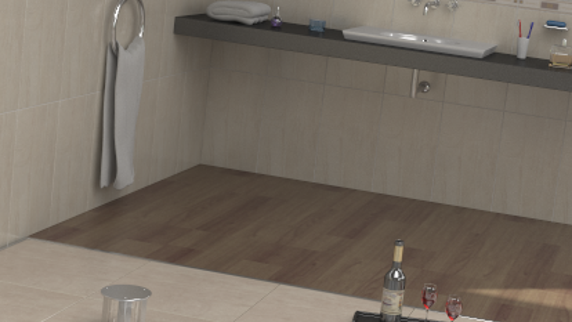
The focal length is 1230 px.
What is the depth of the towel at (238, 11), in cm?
587.1
